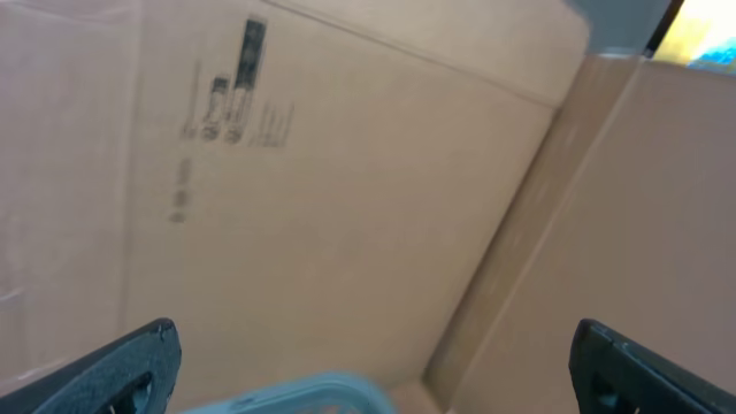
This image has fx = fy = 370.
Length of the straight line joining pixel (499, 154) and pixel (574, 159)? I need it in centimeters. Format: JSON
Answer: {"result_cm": 13.0}
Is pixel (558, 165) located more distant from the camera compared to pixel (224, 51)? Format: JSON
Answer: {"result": true}
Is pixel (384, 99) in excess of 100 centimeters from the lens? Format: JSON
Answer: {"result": false}
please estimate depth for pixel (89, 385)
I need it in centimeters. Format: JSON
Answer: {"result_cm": 6.6}
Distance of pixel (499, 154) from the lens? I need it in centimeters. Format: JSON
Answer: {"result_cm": 65.3}
